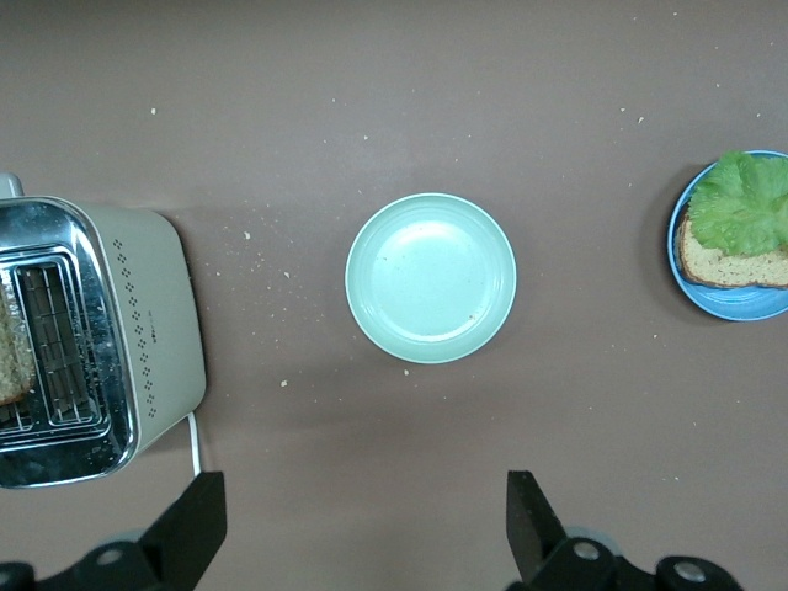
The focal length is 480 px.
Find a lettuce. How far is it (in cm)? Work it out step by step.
Position in the image: (740, 200)
Edge pixels: (738, 152), (738, 254)
Size in the image = 254 - 152 = 102 px
Real size ≈ 11.6 cm
Depth = focal length × real size / size in the image = 480 × 11.6 / 102 = 54.6 cm
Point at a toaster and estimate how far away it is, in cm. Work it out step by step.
Position in the image: (96, 288)
Edge pixels: (102, 205), (102, 475)
Size in the image = 475 - 205 = 270 px
Real size ≈ 24.3 cm
Depth = focal length × real size / size in the image = 480 × 24.3 / 270 = 43.2 cm
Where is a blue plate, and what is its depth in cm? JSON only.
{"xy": [743, 304], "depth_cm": 57.5}
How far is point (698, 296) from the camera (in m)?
0.571
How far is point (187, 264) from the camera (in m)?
0.571
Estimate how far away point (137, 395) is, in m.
0.418
